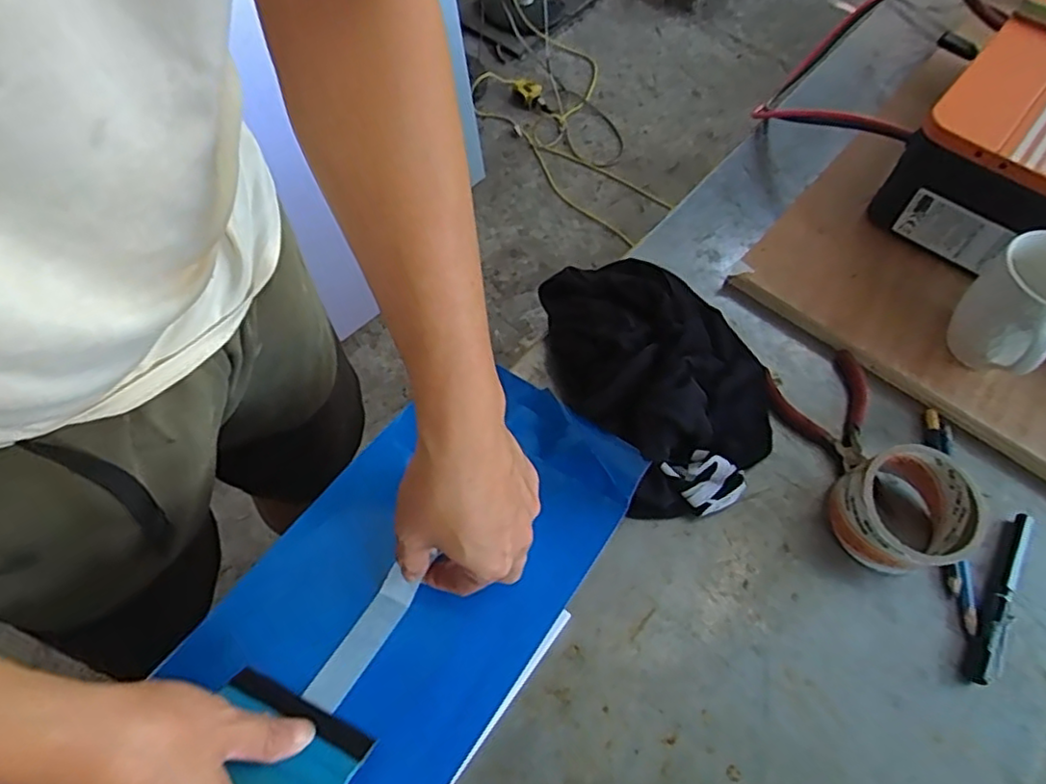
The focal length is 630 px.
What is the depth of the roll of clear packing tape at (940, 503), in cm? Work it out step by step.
Endpoints: (826, 508), (985, 508)
Real span ≈ 11.7 cm
Span in pixels = 985 - 826 = 159 px
Distance from the camera = focal length * real span / span in pixels = 630 * 11.7 / 159 = 46.4 cm
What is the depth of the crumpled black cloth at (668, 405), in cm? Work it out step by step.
Endpoints: (647, 261), (647, 520)
Real span ≈ 21.3 cm
Span in pixels = 520 - 261 = 259 px
Distance from the camera = focal length * real span / span in pixels = 630 * 21.3 / 259 = 51.8 cm
